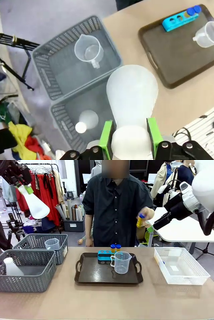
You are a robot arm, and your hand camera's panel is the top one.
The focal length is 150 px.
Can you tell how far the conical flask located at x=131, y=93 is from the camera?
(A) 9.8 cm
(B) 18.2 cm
B
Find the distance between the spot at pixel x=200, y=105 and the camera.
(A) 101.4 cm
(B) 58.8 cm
B
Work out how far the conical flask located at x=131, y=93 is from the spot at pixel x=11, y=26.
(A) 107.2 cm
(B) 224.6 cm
B
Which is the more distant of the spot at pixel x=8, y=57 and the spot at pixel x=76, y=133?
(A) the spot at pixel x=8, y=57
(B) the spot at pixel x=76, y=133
A
